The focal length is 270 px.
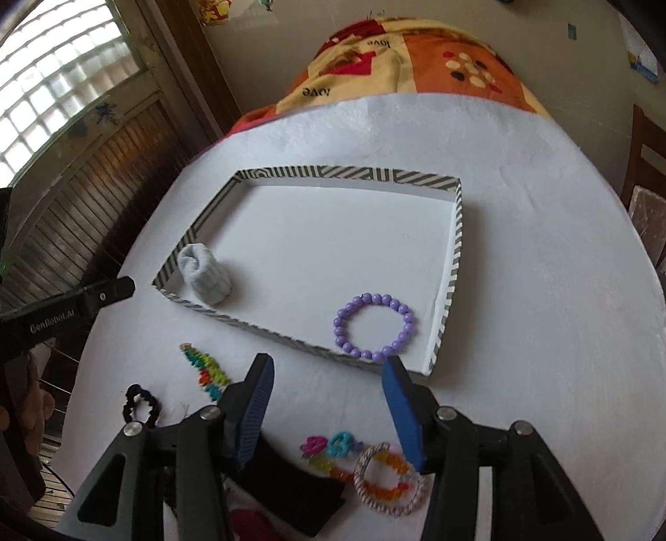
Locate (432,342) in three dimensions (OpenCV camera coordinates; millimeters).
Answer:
(83, 59, 207)

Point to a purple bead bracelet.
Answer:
[374, 326]

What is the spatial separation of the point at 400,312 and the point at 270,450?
0.16 m

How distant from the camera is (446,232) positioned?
0.915 ft

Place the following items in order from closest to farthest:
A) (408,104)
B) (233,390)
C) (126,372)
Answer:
(233,390)
(126,372)
(408,104)

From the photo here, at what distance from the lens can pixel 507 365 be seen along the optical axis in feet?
0.61

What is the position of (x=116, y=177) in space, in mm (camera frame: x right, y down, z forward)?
(-488, -225, 444)

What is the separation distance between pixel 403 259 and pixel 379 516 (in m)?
0.24

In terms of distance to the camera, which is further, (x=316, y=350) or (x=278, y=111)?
(x=278, y=111)

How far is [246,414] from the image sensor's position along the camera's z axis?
0.07m

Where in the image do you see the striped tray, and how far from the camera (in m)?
(458, 237), 0.237 m

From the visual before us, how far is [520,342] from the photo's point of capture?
19.2 centimetres

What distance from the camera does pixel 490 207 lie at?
0.943 feet

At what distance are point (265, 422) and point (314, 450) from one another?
5.5 cm

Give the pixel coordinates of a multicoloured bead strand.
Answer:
(204, 370)

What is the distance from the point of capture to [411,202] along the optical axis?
31.5 centimetres

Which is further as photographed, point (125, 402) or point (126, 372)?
point (126, 372)

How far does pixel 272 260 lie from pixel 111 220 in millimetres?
458

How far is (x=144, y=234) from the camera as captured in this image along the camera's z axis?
0.43 metres

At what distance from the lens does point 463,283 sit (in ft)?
0.79
